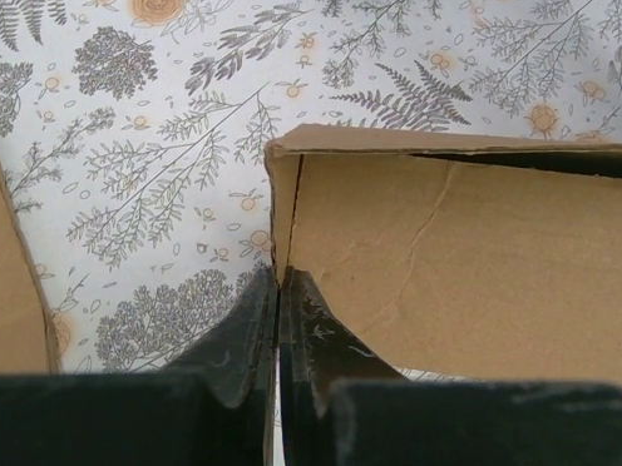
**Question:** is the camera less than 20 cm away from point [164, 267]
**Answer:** no

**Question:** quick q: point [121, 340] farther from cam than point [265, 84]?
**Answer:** no

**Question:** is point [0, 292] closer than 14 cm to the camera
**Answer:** no

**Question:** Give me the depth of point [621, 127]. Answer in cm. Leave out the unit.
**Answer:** 37.3

